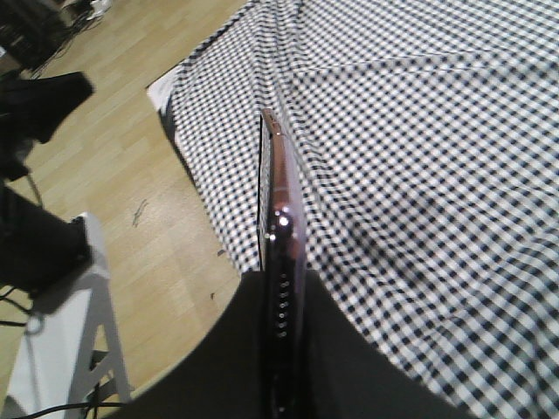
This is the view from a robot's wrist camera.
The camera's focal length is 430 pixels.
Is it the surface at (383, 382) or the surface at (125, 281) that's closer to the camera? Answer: surface at (383, 382)
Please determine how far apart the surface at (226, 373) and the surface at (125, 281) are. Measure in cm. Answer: 167.9
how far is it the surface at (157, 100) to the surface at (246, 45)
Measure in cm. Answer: 30.6
